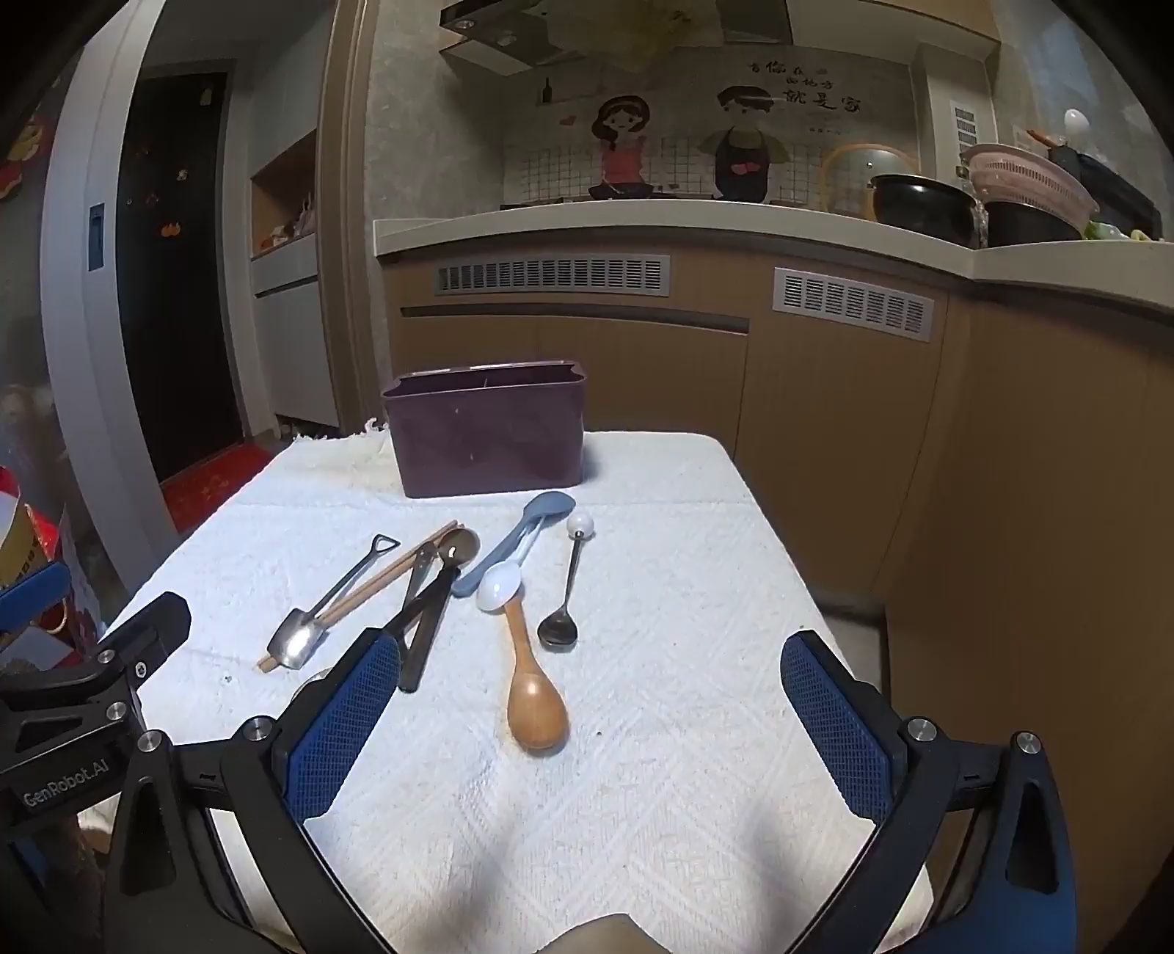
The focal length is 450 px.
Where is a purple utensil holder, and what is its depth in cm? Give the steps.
Pixel: (488, 434)
Opposite edges: (391, 436), (582, 421)
Size in pixels = sqrt((582 - 391)**2 + (436 - 421)**2) = 192 px
Actual size ~ 17.9 cm
Distance = focal length * actual size / size in pixels = 450 * 17.9 / 192 = 42.0 cm
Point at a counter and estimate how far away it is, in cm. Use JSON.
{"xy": [660, 214], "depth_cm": 68.2}
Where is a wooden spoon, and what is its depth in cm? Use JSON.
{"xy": [532, 690], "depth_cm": 21.9}
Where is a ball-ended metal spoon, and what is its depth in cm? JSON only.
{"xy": [569, 588], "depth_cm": 31.1}
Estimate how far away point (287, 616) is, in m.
0.255
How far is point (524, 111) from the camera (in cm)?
117.0
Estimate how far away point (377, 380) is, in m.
1.148
